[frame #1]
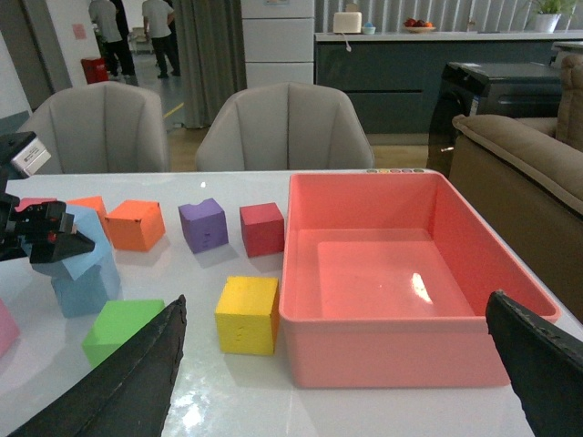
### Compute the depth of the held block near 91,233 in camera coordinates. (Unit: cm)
around 41.7 centimetres

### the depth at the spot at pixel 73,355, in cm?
around 41.2 centimetres

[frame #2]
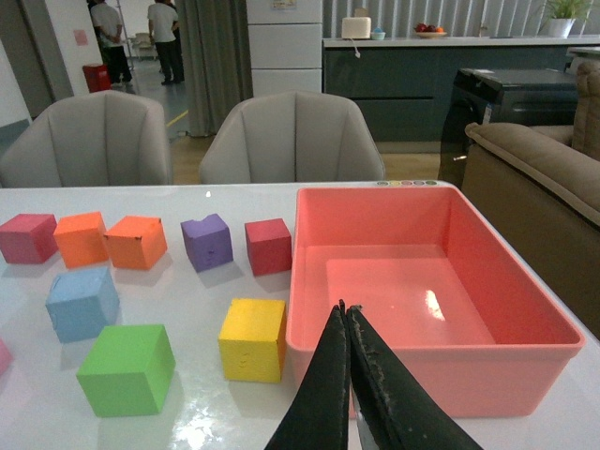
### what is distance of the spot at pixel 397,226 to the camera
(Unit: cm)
around 60.3 centimetres

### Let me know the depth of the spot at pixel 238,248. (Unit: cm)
around 62.9 centimetres

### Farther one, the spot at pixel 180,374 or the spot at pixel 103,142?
the spot at pixel 103,142

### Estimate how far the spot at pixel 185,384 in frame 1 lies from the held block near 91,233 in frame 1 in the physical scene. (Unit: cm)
around 20.2 centimetres

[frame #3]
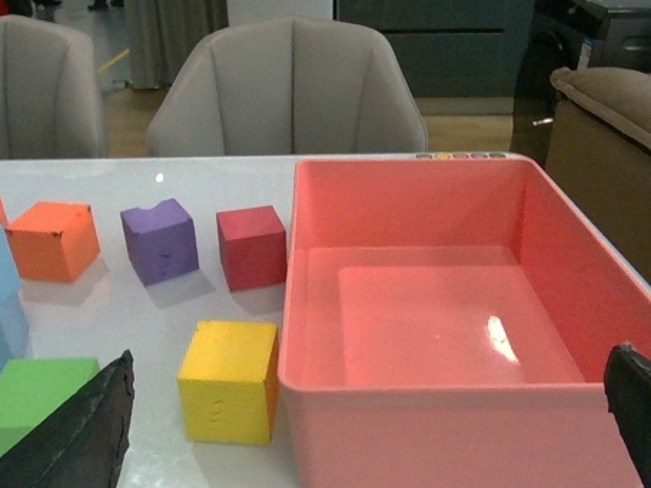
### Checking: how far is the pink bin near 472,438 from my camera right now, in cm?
around 33.4 centimetres

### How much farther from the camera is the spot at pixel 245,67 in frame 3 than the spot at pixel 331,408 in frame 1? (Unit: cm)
68.1 centimetres

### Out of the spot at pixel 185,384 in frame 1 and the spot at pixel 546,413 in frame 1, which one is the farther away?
the spot at pixel 185,384 in frame 1

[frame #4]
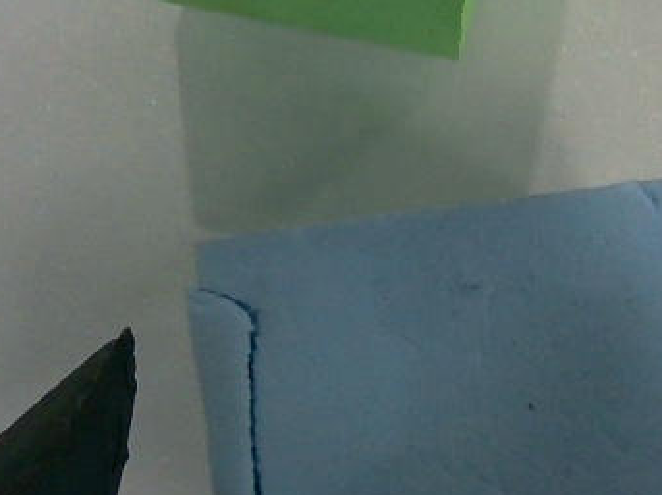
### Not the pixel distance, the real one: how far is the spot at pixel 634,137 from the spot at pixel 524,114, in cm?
around 2.1 centimetres

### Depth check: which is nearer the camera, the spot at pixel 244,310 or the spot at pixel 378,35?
the spot at pixel 244,310

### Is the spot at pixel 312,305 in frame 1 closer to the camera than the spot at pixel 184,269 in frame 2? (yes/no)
yes

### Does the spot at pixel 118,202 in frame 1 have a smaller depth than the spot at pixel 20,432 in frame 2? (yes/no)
no

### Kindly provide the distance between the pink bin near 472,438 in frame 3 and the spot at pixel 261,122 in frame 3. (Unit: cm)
around 82.9 centimetres

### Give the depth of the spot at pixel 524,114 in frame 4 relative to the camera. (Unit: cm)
around 14.7 centimetres

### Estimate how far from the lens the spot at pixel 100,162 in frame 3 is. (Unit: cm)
around 86.0 centimetres

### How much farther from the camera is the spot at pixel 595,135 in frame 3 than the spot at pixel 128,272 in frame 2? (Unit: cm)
95.0 centimetres

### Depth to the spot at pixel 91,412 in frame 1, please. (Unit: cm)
around 6.2 centimetres

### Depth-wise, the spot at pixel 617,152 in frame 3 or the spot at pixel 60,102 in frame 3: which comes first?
the spot at pixel 60,102 in frame 3

